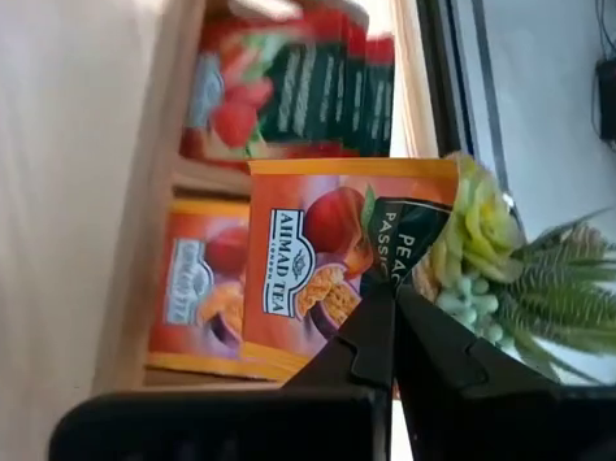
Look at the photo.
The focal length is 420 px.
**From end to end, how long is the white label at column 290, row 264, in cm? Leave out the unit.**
3.2

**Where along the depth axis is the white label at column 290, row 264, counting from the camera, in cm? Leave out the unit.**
12.6

